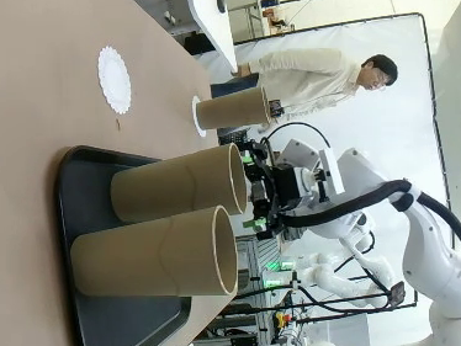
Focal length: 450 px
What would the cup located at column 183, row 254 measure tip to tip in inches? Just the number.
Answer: 6.5
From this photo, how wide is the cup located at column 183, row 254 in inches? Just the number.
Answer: 2.8
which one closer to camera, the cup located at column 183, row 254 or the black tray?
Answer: cup
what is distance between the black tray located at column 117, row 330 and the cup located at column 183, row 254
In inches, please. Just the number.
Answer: 7.3
